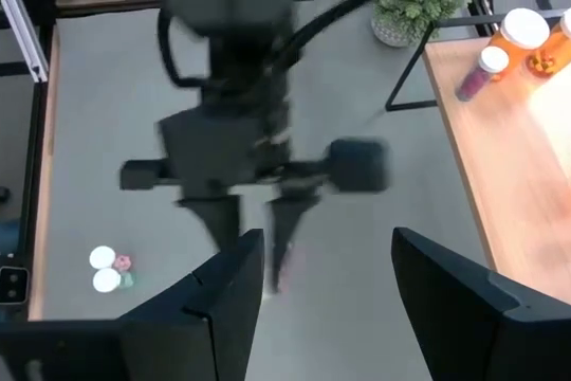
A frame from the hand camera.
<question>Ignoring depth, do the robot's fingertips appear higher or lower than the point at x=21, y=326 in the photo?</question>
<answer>The robot's fingertips are higher in the photo.</answer>
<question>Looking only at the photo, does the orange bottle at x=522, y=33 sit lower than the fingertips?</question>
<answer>No.</answer>
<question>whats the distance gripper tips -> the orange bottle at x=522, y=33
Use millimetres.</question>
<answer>351 mm in a straight line.</answer>
